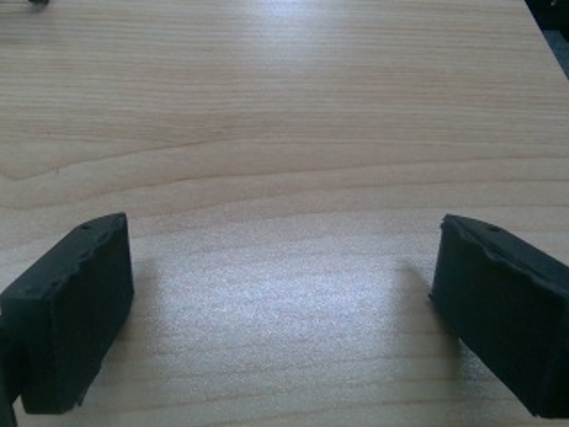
Under 10 cm from the camera, pixel (443, 31)? Answer yes or no. No.
What's the camera's distance to pixel (370, 80)? Round it. About 17 cm.
Pixel (392, 337) vs pixel (240, 43): is the first one farther from the camera? Answer yes or no. No.
Distance from camera: which is greater, pixel (260, 299) or pixel (272, 80)? Pixel (272, 80).
Guess how far pixel (73, 27) is from the lens. Round it. About 18 cm.
what's the real distance pixel (370, 80) to pixel (240, 43)
Round it. About 6 cm.
